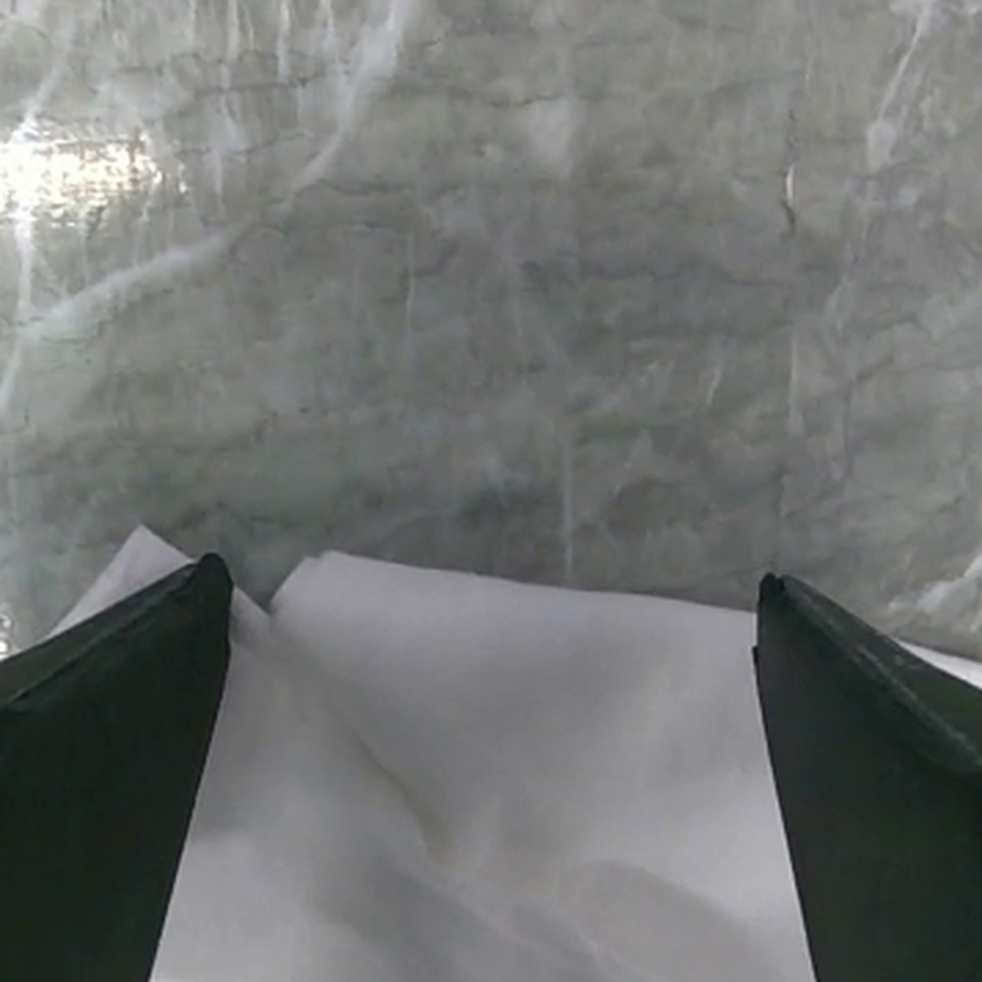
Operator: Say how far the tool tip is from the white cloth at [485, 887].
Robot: 2.0in
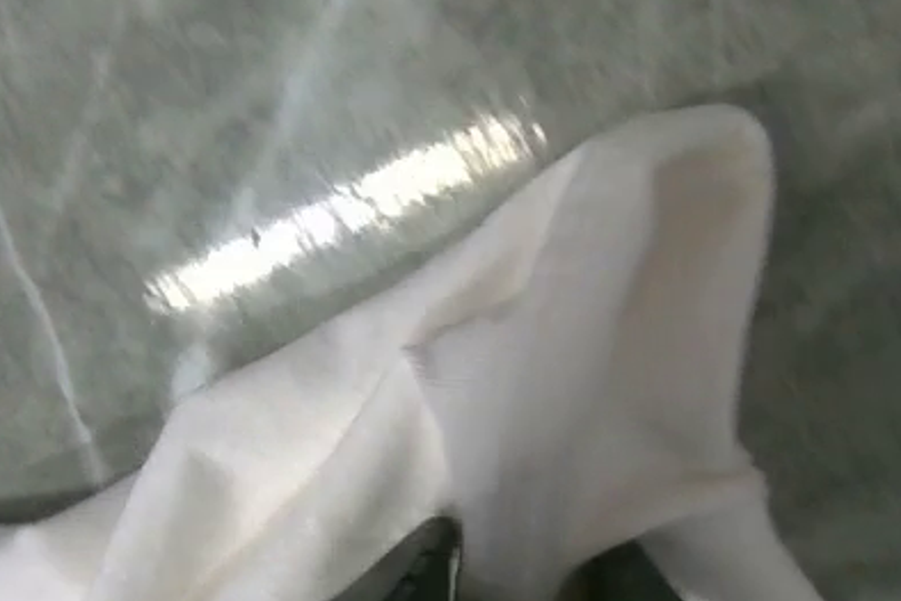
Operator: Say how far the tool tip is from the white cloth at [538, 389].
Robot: 1.4in
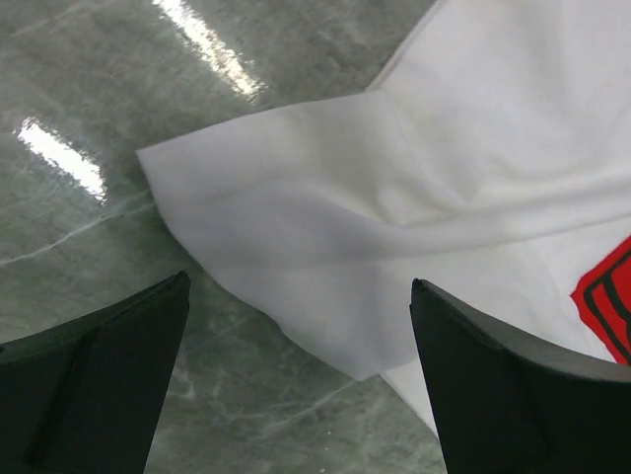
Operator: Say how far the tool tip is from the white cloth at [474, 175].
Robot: 4.2in
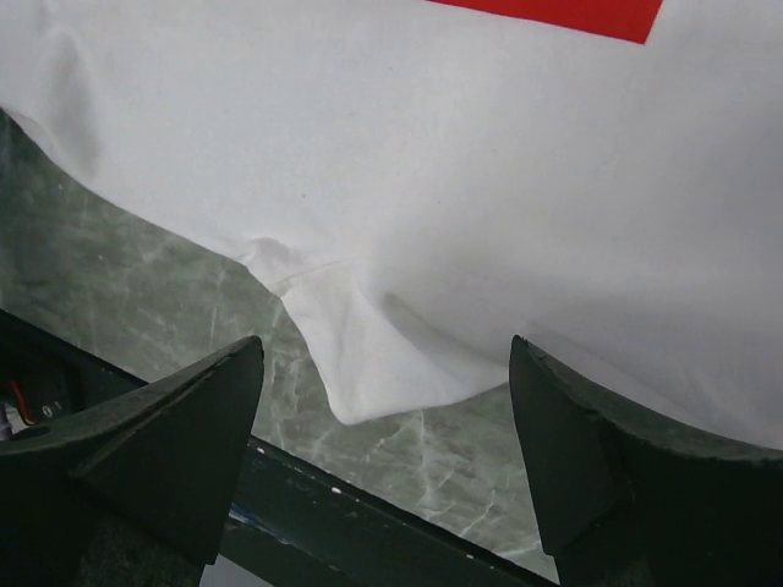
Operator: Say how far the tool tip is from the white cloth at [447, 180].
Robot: 2.6in
